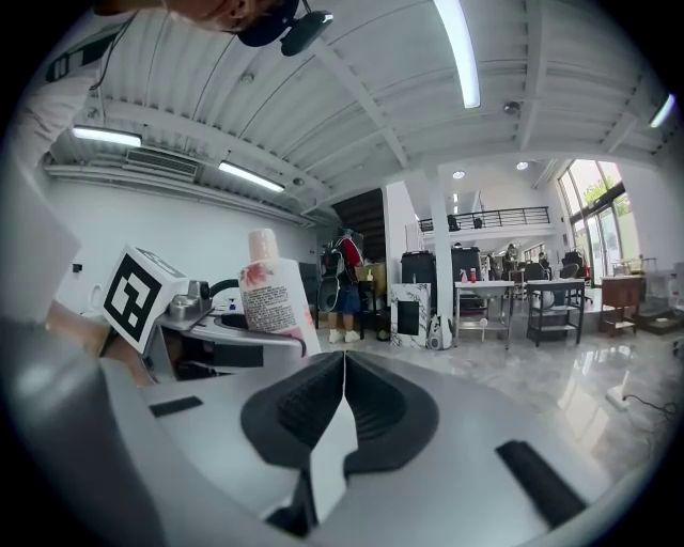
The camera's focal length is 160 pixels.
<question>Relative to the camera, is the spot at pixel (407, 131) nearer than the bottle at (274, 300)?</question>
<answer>No</answer>
